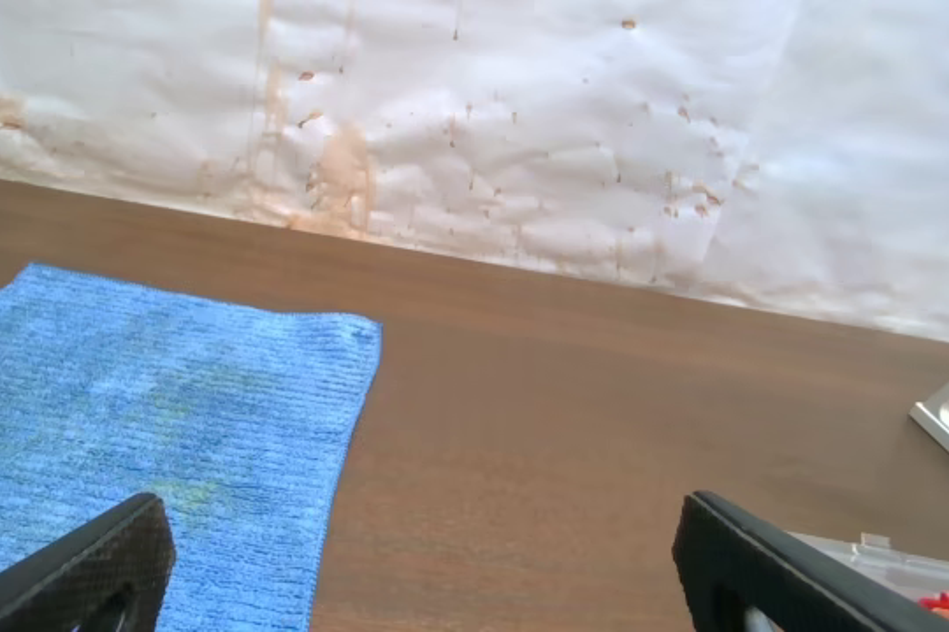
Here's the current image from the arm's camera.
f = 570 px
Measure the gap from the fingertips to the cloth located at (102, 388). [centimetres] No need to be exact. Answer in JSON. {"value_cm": 33}
